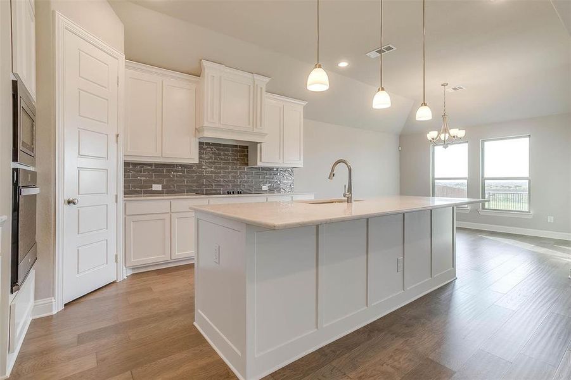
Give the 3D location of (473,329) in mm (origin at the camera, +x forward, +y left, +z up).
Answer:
(2035, -1385, -1032)

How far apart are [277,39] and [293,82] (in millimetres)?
1067

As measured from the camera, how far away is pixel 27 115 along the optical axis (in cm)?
189

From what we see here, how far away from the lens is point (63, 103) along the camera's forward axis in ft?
7.80

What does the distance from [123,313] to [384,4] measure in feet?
12.5

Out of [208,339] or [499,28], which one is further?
[499,28]

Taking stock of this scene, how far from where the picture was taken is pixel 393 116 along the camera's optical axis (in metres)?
6.61

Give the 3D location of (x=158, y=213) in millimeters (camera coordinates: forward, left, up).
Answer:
(3355, 1543, -289)

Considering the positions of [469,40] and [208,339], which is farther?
[469,40]

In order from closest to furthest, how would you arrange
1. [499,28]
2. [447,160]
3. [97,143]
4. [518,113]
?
[97,143] < [499,28] < [518,113] < [447,160]

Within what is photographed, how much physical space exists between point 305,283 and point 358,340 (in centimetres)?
60

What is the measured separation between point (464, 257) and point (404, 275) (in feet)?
7.20

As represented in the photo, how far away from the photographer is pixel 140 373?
5.13ft

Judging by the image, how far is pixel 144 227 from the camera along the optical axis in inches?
129

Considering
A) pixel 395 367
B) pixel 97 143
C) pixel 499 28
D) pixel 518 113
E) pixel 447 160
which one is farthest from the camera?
pixel 447 160

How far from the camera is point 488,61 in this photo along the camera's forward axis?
13.7 feet

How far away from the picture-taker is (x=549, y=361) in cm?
166

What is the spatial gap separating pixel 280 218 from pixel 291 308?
0.65 m

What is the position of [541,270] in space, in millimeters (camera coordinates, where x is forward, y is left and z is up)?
(3369, -3129, -980)

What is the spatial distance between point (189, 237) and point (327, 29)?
3.12 meters

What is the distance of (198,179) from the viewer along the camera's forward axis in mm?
4188

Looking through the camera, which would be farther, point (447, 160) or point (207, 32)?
point (447, 160)

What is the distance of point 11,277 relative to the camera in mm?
1626
